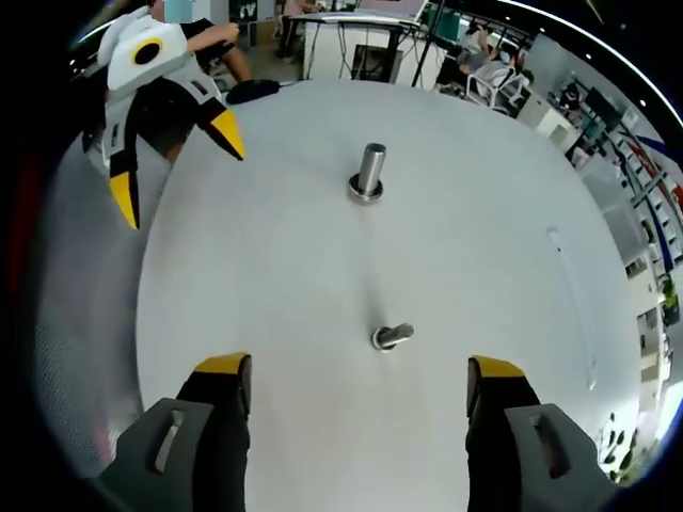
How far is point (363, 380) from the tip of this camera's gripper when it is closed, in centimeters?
5.2

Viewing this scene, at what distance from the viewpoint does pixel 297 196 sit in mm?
233

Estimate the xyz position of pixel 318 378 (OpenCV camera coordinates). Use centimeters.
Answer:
(-2.4, 9.3, 16.1)

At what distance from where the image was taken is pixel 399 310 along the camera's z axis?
192mm

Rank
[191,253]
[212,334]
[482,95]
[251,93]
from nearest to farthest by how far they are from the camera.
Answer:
1. [212,334]
2. [191,253]
3. [251,93]
4. [482,95]

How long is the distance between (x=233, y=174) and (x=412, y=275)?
9.35 inches

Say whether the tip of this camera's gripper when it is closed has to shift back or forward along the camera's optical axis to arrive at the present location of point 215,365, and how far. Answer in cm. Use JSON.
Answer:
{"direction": "back", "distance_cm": 5.0}

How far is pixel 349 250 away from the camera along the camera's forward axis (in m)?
0.212

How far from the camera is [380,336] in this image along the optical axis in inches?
6.79

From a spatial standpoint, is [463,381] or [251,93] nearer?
[463,381]

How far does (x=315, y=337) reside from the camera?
6.87 inches

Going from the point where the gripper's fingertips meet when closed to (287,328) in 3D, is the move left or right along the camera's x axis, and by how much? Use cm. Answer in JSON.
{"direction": "left", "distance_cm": 5.4}

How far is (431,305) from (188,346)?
226 mm

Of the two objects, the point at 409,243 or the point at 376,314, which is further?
the point at 409,243

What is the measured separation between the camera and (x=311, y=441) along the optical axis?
13.6 centimetres

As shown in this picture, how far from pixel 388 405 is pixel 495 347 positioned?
12.5cm

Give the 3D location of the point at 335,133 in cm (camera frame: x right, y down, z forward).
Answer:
(-1.9, -18.2, 29.0)

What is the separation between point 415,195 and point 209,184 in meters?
0.252

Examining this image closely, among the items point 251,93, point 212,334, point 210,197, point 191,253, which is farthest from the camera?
point 251,93

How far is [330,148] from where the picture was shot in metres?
0.274

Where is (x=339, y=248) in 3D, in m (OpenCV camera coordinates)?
(-0.008, -0.011, 0.212)

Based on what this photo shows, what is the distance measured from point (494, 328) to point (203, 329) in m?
0.282

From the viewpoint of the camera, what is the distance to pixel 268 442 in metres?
0.130

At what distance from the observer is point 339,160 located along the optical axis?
0.265 metres

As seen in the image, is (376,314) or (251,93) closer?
(376,314)

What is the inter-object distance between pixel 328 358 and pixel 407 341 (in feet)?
0.223

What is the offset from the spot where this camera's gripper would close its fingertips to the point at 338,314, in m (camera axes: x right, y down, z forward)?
(-0.012, -0.017, 0.060)
